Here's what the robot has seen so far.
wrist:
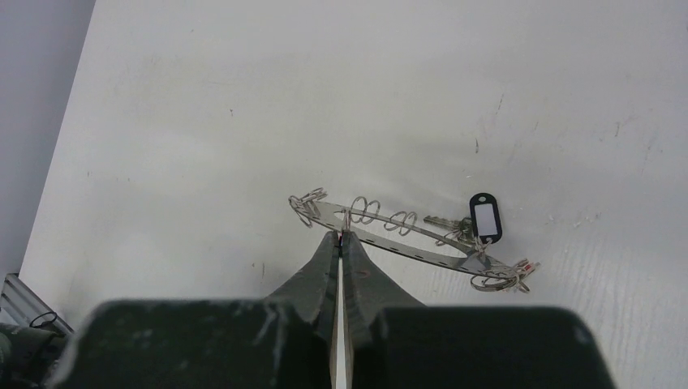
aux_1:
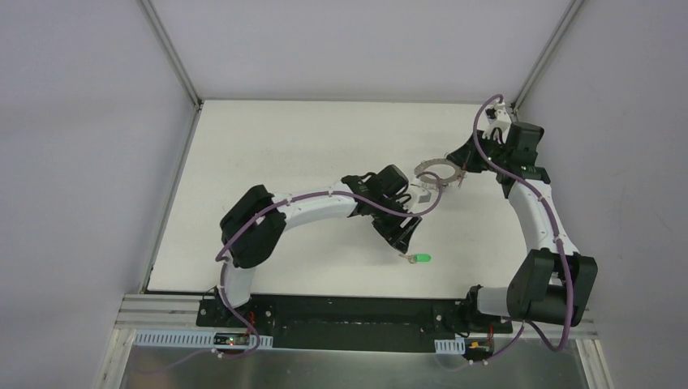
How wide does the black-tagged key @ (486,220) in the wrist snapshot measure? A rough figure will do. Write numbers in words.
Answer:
Two centimetres.
